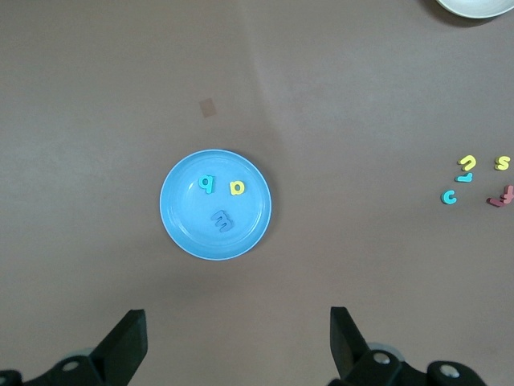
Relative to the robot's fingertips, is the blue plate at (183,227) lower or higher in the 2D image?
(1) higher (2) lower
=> (1)
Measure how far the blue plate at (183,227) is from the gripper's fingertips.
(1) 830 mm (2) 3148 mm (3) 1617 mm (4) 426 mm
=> (4)
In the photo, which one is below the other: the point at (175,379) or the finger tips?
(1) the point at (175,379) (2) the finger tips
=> (1)
